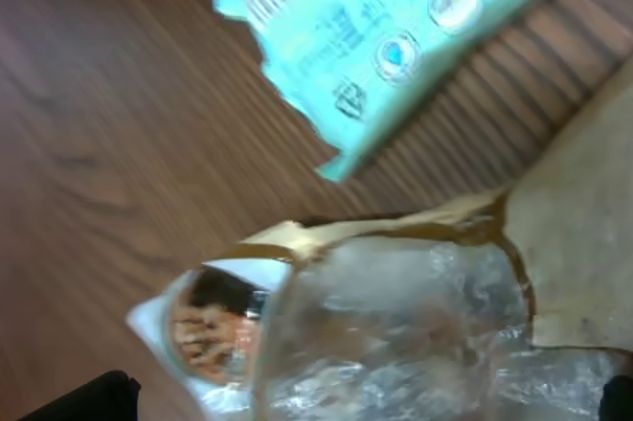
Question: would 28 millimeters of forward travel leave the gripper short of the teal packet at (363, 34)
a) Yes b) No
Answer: a) Yes

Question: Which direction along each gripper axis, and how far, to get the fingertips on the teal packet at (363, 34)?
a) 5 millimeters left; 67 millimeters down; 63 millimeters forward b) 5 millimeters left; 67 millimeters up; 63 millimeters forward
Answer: b) 5 millimeters left; 67 millimeters up; 63 millimeters forward

